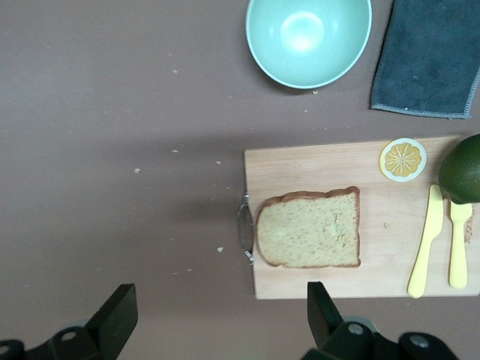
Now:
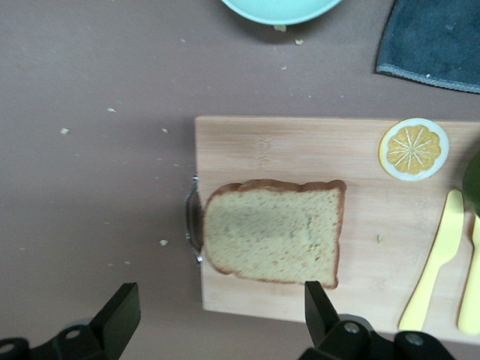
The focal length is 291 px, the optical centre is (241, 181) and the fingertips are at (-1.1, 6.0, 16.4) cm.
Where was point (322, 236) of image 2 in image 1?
[346, 228]
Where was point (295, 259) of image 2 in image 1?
[327, 248]
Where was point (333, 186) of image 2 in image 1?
[350, 191]
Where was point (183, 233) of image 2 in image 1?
[235, 240]
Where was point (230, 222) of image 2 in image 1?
[277, 225]
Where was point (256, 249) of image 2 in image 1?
[298, 244]
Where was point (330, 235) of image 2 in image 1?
[351, 227]
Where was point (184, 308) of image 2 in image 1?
[240, 301]
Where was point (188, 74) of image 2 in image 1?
[235, 120]
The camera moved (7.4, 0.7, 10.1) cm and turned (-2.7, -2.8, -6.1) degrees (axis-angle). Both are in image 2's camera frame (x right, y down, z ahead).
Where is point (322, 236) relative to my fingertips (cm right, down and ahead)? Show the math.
In image 1: (346, 228)
Lens distortion: small
With the camera's turn undone = (346, 228) rotated by (2.7, 2.8, 6.1) degrees = (357, 227)
Disparity in x = 357 - 322 = 35 px
Pixels from centre = 357 - 241 = 116 px
Depth = (focal length · move right - pixels from centre · move ahead) / disparity = (291 · 7.4 - 116 · 10.1) / 35 = (2153.4 - 1171.6) / 35 = 981.8 / 35 = 28.1 cm
Right of the camera = (x - centre x) · depth / focal length = (322 - 241) · 28.1 / 291 = 7.8 cm
Down from the camera = (y - centre y) · depth / focal length = (236 - 181) · 28.1 / 291 = 5.3 cm
From the fingertips = (right, down, depth) - fingertips = (7.8, 5.3, 28.1) - (-1.1, 6.0, 16.4) = (8.9, -0.7, 11.7) cm
Between the fingers? no
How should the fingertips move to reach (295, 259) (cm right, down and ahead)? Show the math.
In image 1: (327, 248)
Lens distortion: small
With the camera's turn undone = (327, 248) rotated by (2.7, 2.8, 6.1) degrees = (335, 244)
Disparity in x = 335 - 295 = 40 px
Pixels from centre = 335 - 241 = 94 px
Depth = (focal length · move right - pixels from centre · move ahead) / disparity = (291 · 7.4 - 94 · 10.1) / 40 = (2153.4 - 949.4) / 40 = 1204 / 40 = 30.1 cm
Right of the camera = (x - centre x) · depth / focal length = (295 - 241) · 30.1 / 291 = 5.6 cm
Down from the camera = (y - centre y) · depth / focal length = (259 - 181) · 30.1 / 291 = 8.1 cm
From the fingertips = (right, down, depth) - fingertips = (5.6, 8.1, 30.1) - (-1.1, 6.0, 16.4) = (6.7, 2.1, 13.7) cm
Between the fingers? no
